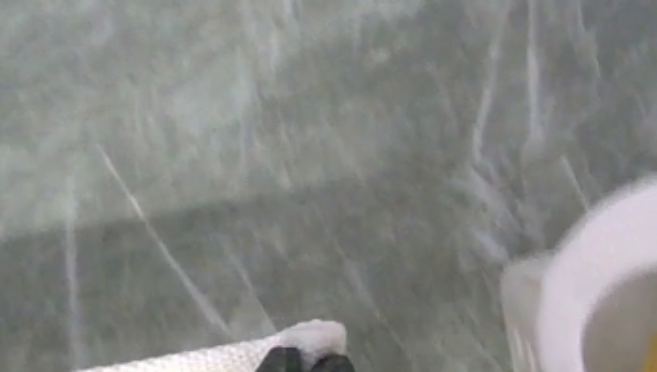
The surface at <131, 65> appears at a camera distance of 189 millimetres.
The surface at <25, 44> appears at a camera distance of 190 millimetres.
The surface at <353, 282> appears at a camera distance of 187 millimetres.
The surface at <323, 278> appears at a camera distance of 187 millimetres.
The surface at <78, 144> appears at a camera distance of 189 millimetres.
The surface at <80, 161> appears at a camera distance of 189 millimetres.
